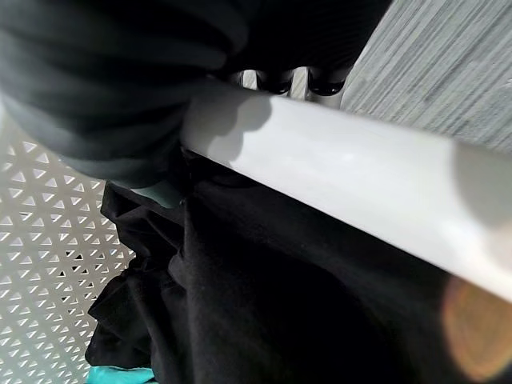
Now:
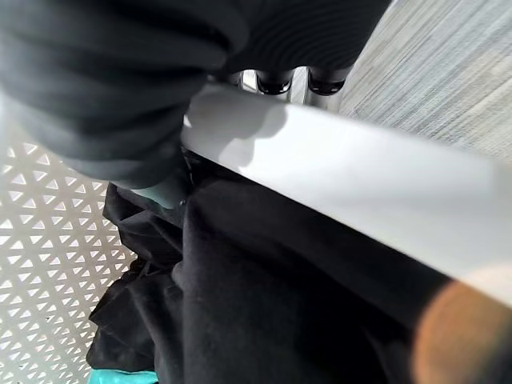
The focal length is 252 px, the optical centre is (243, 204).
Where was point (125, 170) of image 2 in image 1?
on the gripper
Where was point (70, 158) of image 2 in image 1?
on the gripper
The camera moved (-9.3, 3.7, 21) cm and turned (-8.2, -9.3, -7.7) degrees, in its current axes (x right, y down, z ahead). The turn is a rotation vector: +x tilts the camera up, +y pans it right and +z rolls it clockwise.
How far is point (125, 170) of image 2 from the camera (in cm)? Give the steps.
Same point in image 1: it moves with the camera, so can't triangulate
Estimated depth ≈ 7.2 cm
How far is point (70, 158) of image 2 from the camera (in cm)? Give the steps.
Same point in image 1: it moves with the camera, so can't triangulate
Estimated depth ≈ 6.6 cm
